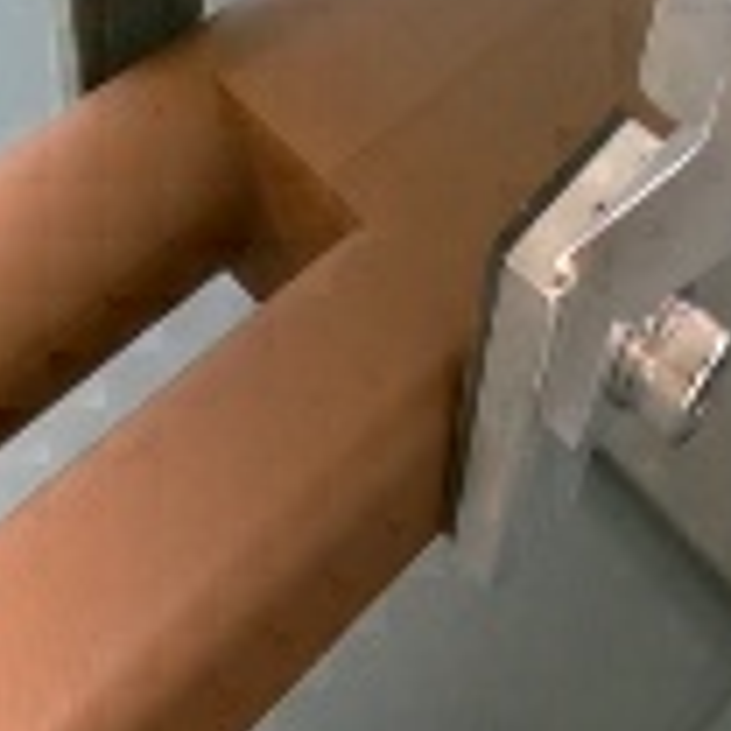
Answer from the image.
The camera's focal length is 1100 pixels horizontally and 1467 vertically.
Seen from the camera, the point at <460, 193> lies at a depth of 5.7 inches.
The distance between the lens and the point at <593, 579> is 11.5 inches.
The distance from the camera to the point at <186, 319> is 12.9 inches.
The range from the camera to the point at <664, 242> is 4.5 inches.
